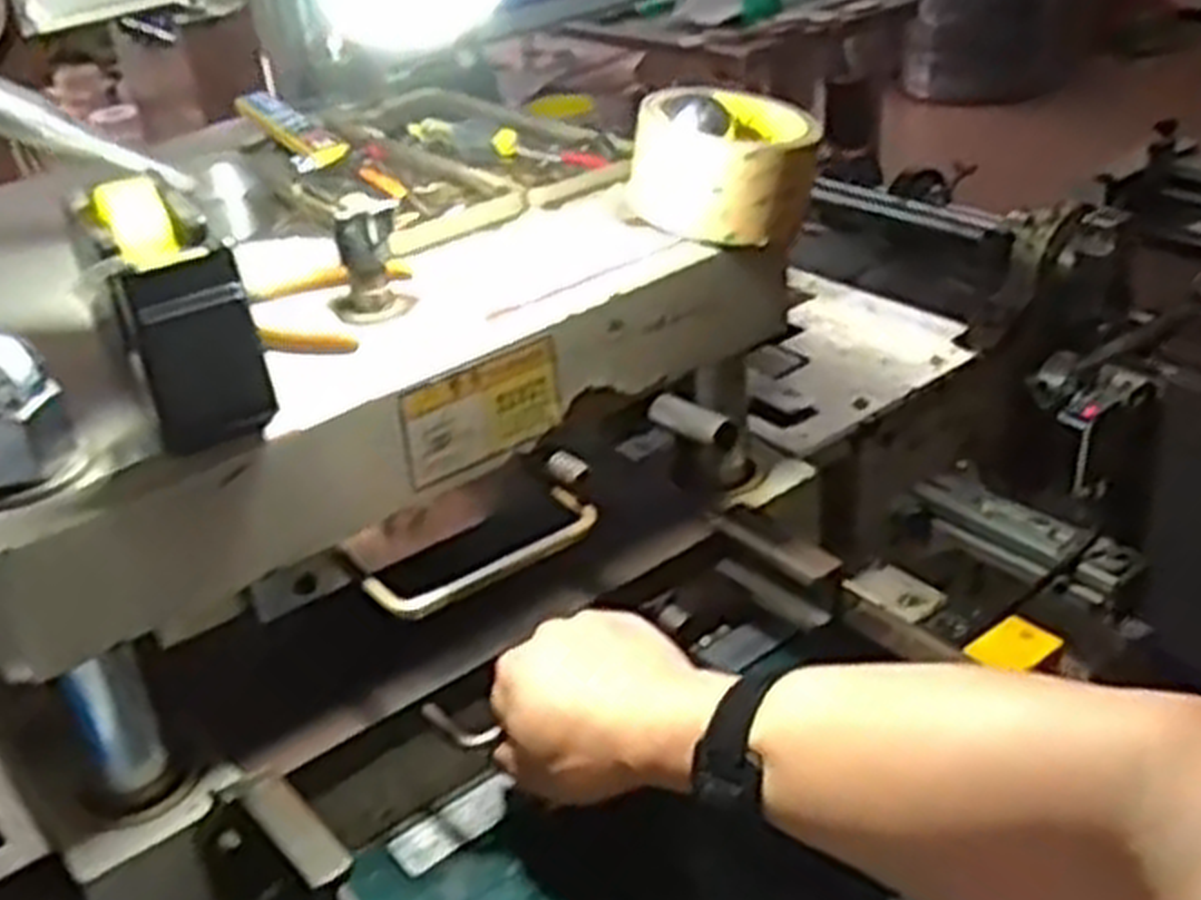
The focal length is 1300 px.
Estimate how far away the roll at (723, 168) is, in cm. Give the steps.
Edges: (629, 168), (817, 168)
Physical size ≈ 9.9 cm
Size in pixels = 817 − 629 = 188 px
Distance = focal length × physical size / size in pixels = 1300 × 9.9 / 188 = 68.5 cm
